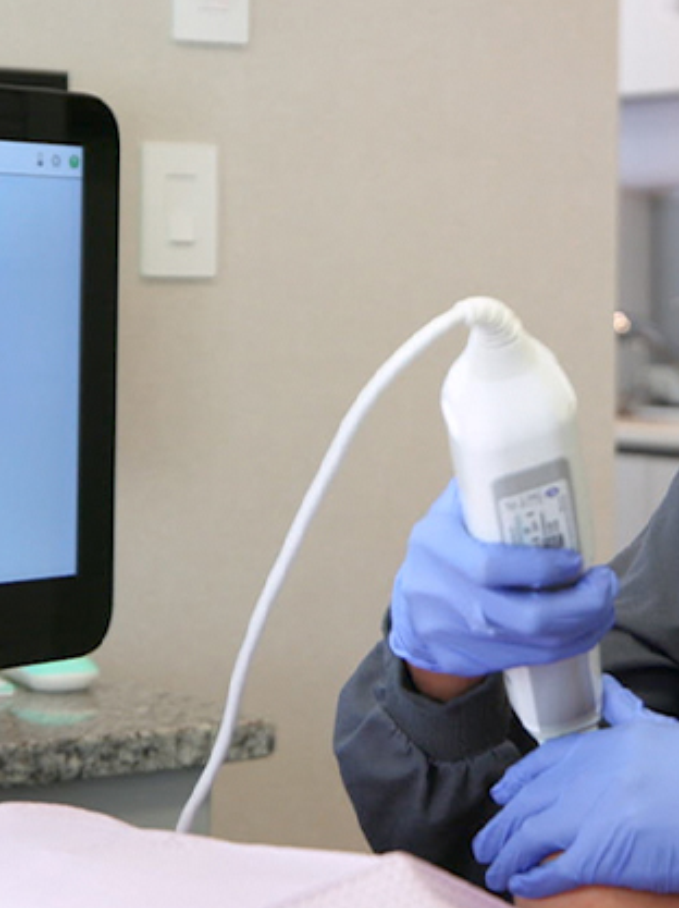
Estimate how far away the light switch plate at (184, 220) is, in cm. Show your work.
Endpoints: (180, 141), (178, 280)
Real size ≈ 14.2 cm
Size in the image = √((180 - 178)² + (280 - 141)²) = 139 px
Focal length ≈ 1640 px
Depth = focal length · real size / size in the image = 1640 · 14.2 / 139 = 167.5 cm
